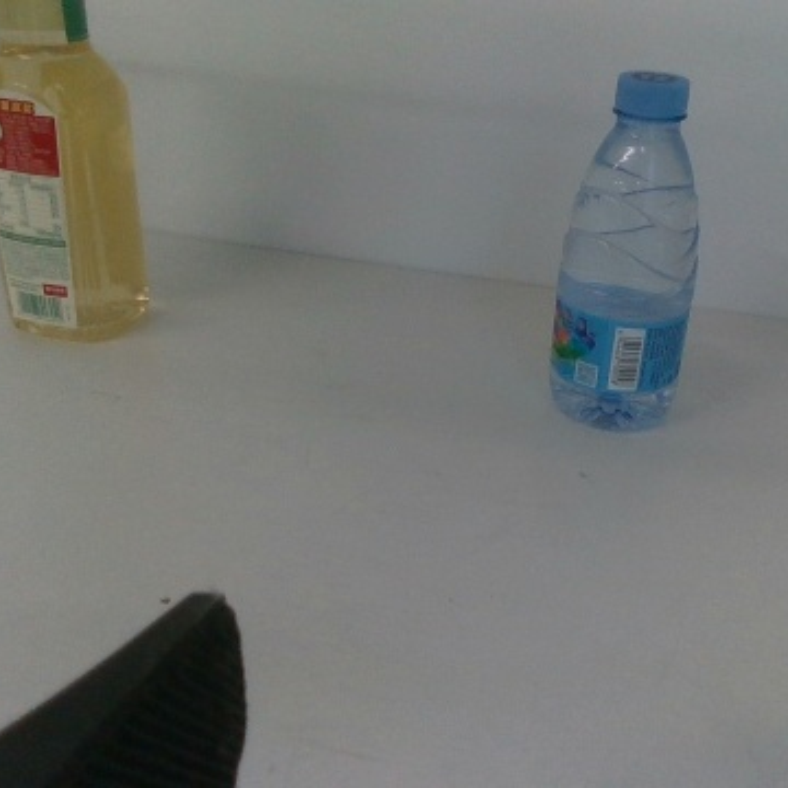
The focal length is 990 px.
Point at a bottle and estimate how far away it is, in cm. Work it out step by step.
Pixel: (633, 228)
Opposite edges: (601, 428), (660, 72)
Size in pixels = sqrt((660 - 601)^2 + (428 - 72)^2) = 361 px
True size ≈ 16.9 cm
Distance = focal length * true size / size in pixels = 990 * 16.9 / 361 = 46.3 cm
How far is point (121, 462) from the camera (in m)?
0.440
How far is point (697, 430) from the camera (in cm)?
50.9
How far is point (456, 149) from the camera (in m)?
0.623
